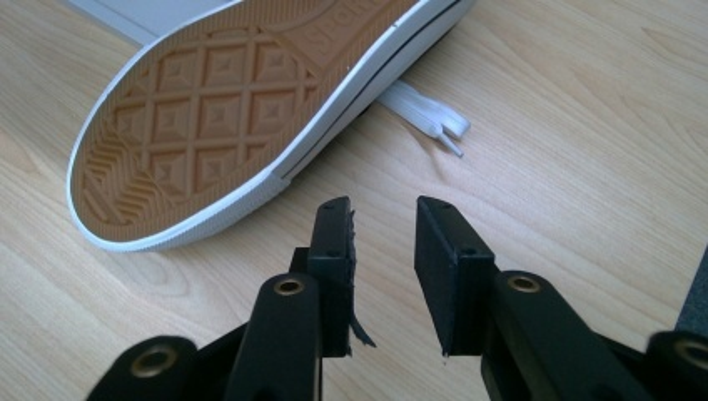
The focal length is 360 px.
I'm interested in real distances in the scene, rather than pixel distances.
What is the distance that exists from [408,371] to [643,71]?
227 millimetres

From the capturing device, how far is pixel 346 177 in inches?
8.02

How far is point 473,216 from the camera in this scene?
0.647ft

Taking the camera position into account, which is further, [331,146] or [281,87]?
[331,146]

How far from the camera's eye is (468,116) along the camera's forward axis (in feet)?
0.70

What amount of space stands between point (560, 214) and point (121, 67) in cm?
27.6

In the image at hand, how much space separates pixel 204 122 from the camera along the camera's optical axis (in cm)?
15.6

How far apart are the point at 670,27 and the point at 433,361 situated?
0.26 m

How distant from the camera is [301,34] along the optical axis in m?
0.16

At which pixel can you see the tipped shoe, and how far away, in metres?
[242, 109], 0.154 metres

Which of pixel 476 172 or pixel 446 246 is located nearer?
pixel 446 246

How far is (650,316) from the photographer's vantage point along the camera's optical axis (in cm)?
18.1

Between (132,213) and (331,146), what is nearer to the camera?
(132,213)

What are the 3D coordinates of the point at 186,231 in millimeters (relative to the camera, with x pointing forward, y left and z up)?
(153, 71, -13)

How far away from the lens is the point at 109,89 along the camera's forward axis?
171mm

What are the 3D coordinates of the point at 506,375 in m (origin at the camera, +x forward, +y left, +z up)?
(0.070, -0.030, -0.034)

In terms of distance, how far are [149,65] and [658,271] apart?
27.3cm

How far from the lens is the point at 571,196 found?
0.655 ft
